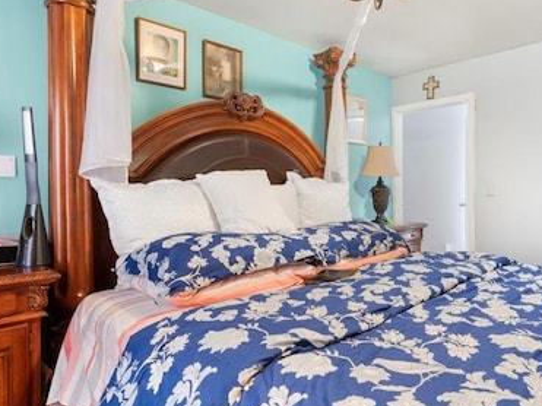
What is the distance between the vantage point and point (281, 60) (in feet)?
10.9

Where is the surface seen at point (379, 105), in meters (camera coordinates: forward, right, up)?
(4.29, 1.18, 1.05)

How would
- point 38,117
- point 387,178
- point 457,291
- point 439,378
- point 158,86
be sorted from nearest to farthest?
point 439,378 < point 457,291 < point 38,117 < point 158,86 < point 387,178

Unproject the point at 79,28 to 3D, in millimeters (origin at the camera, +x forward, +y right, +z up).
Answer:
(2048, -877, 821)

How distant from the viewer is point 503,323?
1.25 meters

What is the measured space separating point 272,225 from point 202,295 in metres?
0.70

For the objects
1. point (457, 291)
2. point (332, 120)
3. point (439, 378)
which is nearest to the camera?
point (439, 378)

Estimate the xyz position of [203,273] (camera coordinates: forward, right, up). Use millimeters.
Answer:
(1684, -251, -276)

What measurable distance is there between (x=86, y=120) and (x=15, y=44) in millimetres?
599

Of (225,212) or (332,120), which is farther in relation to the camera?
(332,120)

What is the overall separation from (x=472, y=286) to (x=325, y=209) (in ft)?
4.00

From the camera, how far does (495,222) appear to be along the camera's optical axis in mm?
3569

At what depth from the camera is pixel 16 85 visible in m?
2.18

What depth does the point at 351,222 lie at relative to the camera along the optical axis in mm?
2525

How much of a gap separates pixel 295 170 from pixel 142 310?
1.77 meters

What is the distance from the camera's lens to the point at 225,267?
1730mm

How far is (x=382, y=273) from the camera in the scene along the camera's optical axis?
190 centimetres

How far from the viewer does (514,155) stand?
341cm

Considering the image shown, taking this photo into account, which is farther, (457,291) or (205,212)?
(205,212)

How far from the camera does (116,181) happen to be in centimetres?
209

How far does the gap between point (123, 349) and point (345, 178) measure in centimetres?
216

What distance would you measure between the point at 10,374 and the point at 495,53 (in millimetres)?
4050
